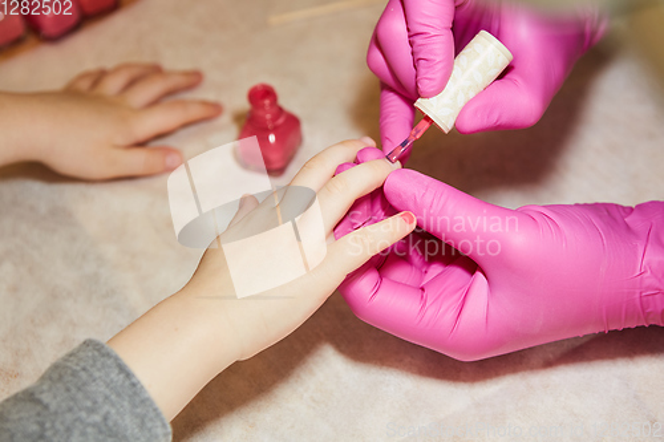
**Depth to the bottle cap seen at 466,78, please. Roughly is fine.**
24 cm

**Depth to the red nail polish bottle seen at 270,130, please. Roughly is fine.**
31 cm

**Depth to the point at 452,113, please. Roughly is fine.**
24 cm

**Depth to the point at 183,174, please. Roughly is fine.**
32 cm

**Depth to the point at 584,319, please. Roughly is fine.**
24 cm

